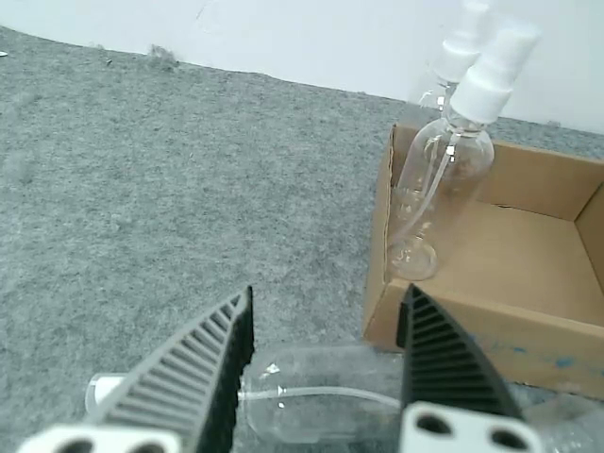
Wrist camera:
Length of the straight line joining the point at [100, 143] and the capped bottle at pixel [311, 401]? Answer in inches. 10.3
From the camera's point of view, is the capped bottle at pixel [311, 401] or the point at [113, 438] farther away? capped bottle at pixel [311, 401]
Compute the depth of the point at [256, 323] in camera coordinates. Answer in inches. 9.3
